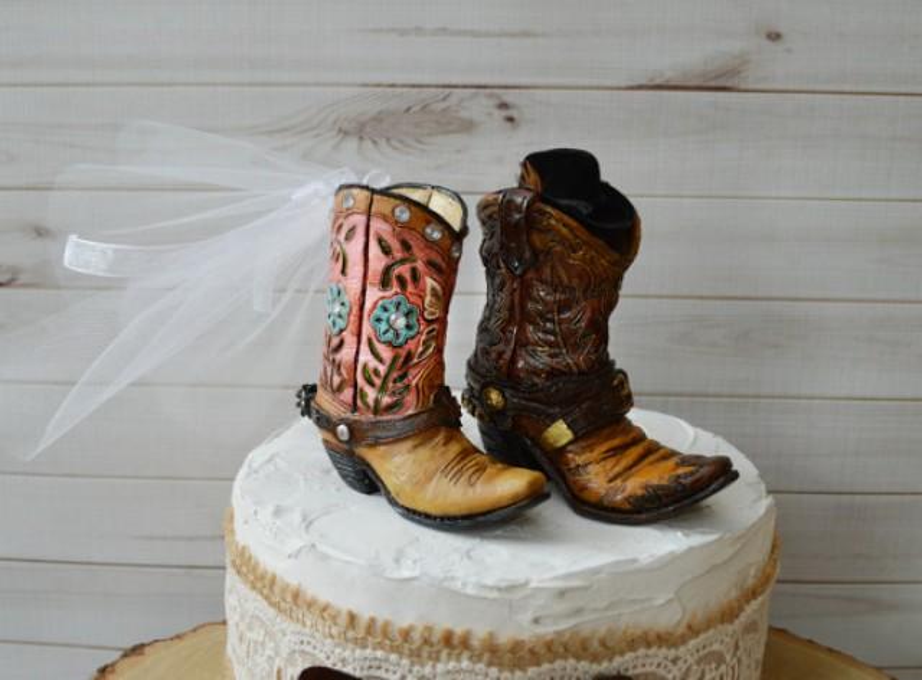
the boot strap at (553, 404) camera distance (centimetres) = 43.3
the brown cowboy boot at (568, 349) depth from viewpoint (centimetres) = 43.0
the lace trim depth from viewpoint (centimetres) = 39.1
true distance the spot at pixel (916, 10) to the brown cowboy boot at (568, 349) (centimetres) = 19.1
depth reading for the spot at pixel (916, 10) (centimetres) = 51.9
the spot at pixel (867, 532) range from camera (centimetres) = 57.4
